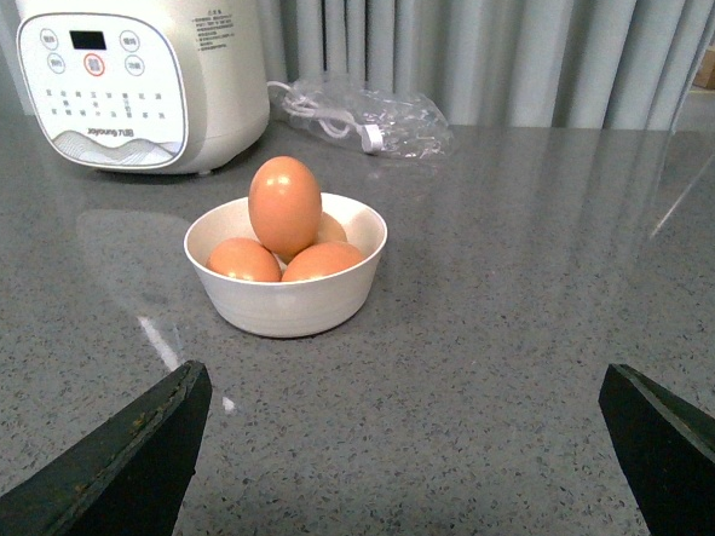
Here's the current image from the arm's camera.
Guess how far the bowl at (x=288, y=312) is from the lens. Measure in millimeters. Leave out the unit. 253
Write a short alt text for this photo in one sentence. A small bowl of brown eggs sits on a speckled grey countertop in front of a kitchen appliance and a bagged cable.
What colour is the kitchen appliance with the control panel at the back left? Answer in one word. White
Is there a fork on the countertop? No, there isn't one.
